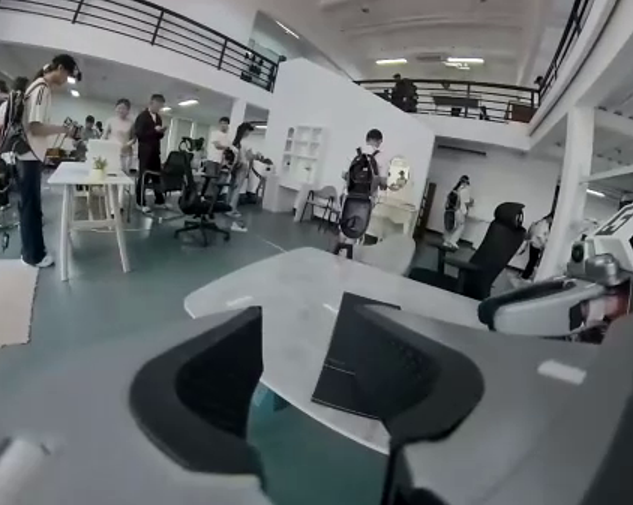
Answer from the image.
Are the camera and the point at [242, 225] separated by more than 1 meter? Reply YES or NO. YES.
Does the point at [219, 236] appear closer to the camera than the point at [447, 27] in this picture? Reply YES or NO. YES.
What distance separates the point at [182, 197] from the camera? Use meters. 2.25 meters.
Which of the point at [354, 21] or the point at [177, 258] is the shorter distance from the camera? The point at [177, 258].
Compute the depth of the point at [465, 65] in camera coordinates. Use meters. 5.35 meters.
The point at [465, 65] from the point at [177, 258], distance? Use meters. 9.79 meters.
